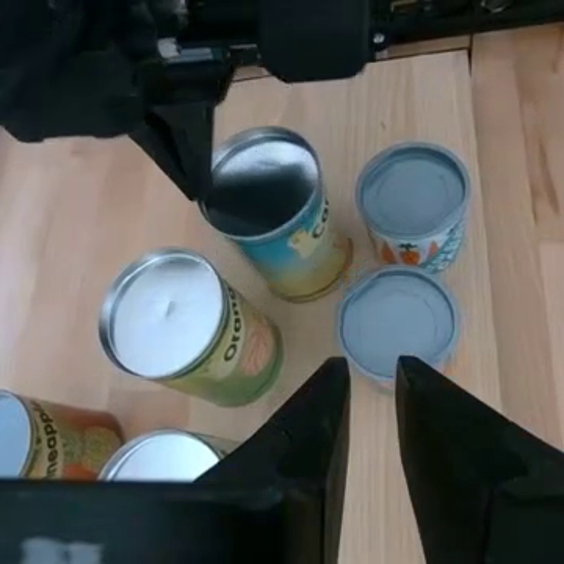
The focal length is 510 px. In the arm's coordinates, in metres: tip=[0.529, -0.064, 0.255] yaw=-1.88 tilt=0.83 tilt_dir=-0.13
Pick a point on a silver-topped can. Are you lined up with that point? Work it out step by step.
Silver-topped can: pixel (414, 185)
Spot straight below the gripper: (414, 487)
Gap right in the image ≈ 0.017 m
Gap up in the image ≈ 0.154 m
Image right, in the arm's axes = (cos(yaw), sin(yaw)) = (cos(-1.88), sin(-1.88)) = (-0.304, -0.953)
Image up, in the arm's axes = (-sin(yaw), cos(yaw)) = (0.953, -0.304)
Move = gap right · image right + gap up · image up = 0.017 · (-0.304, -0.953) + 0.154 · (0.953, -0.304) = (0.142, -0.063) m
Goal = tip + move = (0.529, -0.064) + (0.142, -0.063) = (0.671, -0.127) m
Distance to move = √(0.142² + (-0.063)²) = 0.155 m
Lined up (within 0.02 m)? 0.155 ≥ 0.02, so no
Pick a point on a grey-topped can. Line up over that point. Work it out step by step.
Grey-topped can: pixel (397, 318)
Spot straight below the gripper: (414, 487)
Gap right in the image ≈ 0.001 m
Gap up in the image ≈ 0.076 m
Image right, in the arm's axes = (cos(yaw), sin(yaw)) = (cos(-1.88), sin(-1.88)) = (-0.304, -0.953)
Image up, in the arm's axes = (-sin(yaw), cos(yaw)) = (0.953, -0.304)
Move = gap right · image right + gap up · image up = 0.001 · (-0.304, -0.953) + 0.076 · (0.953, -0.304) = (0.072, -0.024) m
Goal = tip + move = (0.529, -0.064) + (0.072, -0.024) = (0.601, -0.088) m
Distance to move = √(0.072² + (-0.024)²) = 0.076 m
Already lined up (within 0.02 m)? 0.076 ≥ 0.02, so no
